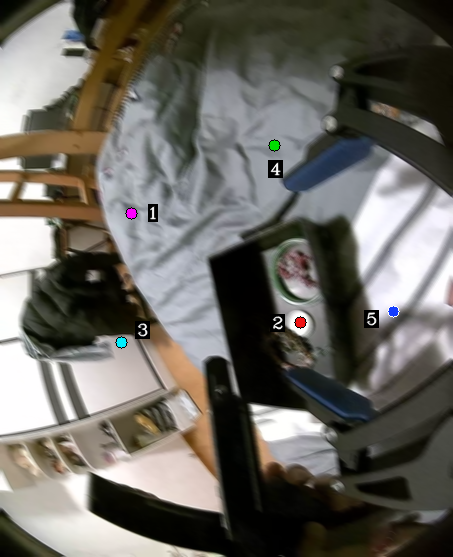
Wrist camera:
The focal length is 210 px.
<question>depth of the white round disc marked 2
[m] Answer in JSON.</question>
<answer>{"value_m": 0.229}</answer>
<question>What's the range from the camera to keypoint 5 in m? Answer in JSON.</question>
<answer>{"value_m": 0.151}</answer>
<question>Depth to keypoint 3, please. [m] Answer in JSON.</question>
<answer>{"value_m": 1.845}</answer>
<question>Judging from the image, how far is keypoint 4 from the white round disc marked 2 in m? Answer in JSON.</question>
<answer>{"value_m": 0.210}</answer>
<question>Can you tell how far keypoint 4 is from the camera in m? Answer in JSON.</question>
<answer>{"value_m": 0.216}</answer>
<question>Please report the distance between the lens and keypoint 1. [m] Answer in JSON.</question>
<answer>{"value_m": 0.392}</answer>
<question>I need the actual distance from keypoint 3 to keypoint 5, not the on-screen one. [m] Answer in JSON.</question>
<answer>{"value_m": 2.132}</answer>
